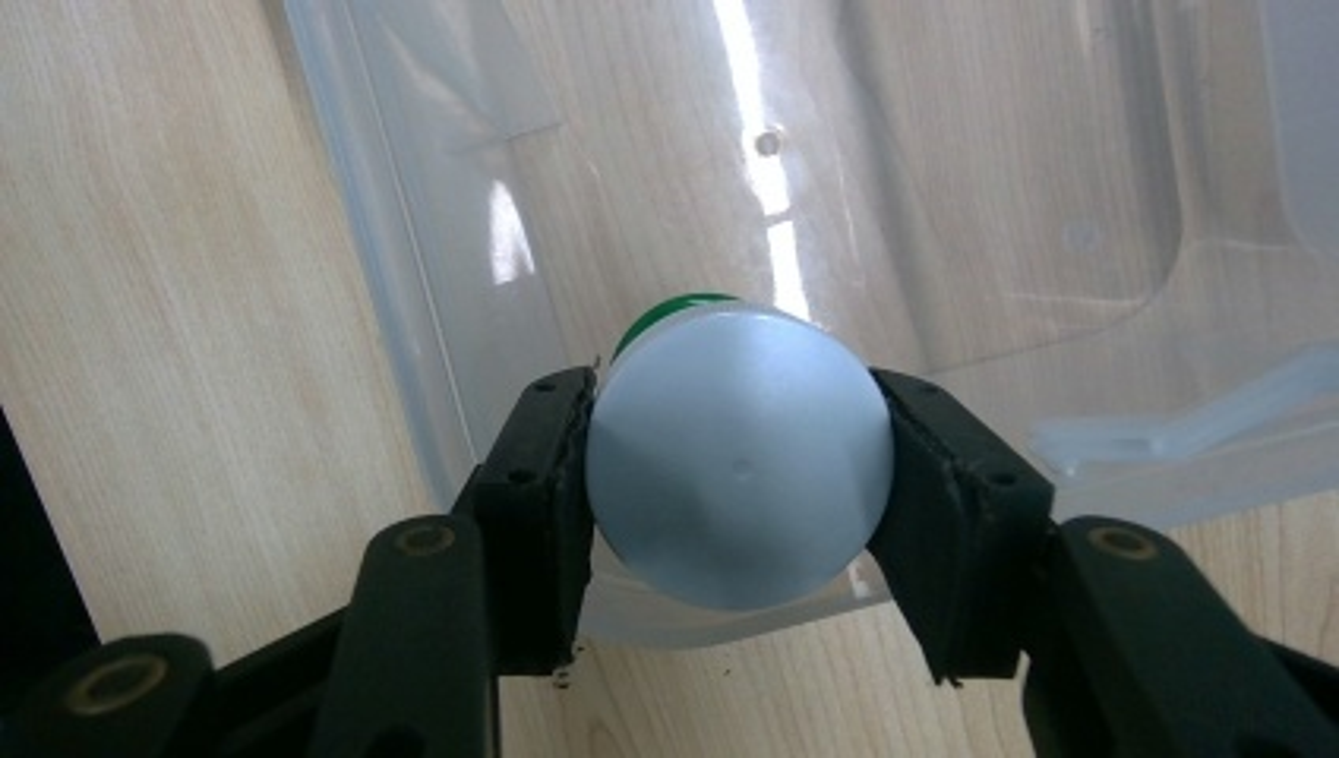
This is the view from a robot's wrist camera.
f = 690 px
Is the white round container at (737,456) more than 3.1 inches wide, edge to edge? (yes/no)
no
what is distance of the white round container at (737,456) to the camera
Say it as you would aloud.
three inches
